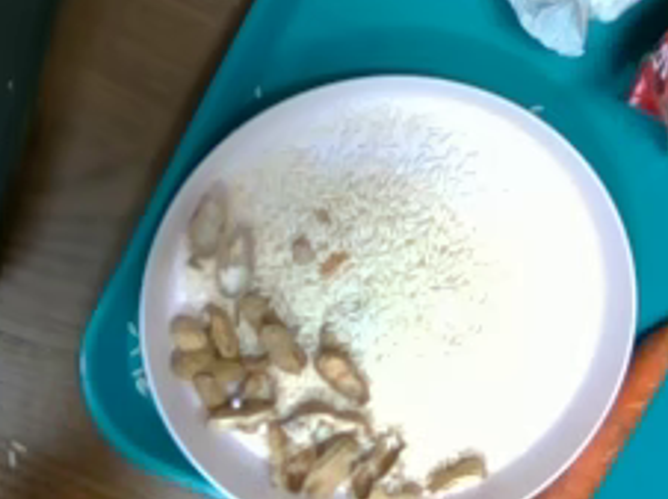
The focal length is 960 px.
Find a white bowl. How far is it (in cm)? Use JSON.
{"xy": [557, 214], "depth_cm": 37.0}
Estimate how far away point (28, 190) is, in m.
0.355
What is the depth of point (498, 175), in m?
0.367
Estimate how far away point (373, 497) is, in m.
0.377
